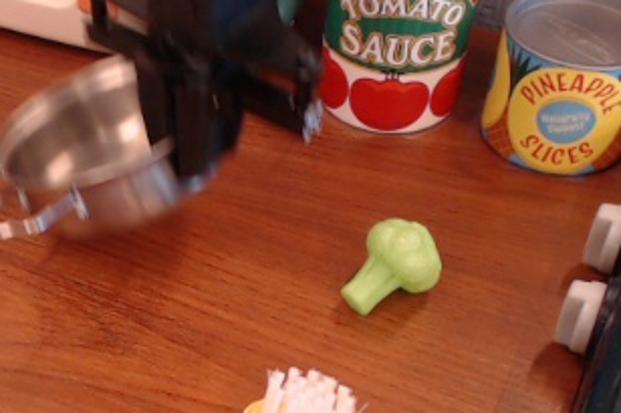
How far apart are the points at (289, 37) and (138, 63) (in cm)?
5.7
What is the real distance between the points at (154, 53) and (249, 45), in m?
0.040
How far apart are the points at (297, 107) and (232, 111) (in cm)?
2.9
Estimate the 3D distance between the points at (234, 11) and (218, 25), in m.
0.009
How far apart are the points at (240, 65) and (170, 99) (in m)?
0.035
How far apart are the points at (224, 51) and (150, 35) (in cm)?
3.9
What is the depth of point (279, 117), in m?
0.425
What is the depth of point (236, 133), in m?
0.467
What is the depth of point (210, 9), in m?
0.408
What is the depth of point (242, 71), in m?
0.432
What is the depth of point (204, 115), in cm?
43.6
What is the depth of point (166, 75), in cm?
44.2
